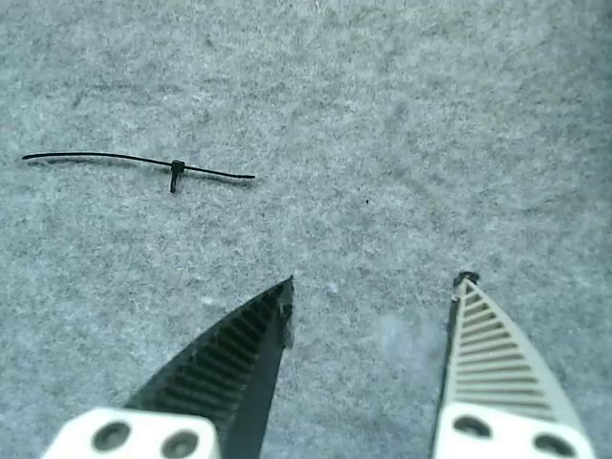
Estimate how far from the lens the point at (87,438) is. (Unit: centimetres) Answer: 7.1 cm
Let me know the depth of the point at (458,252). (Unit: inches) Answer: 6.7 in
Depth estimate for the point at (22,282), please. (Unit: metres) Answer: 0.195 m
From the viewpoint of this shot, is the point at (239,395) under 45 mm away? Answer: no
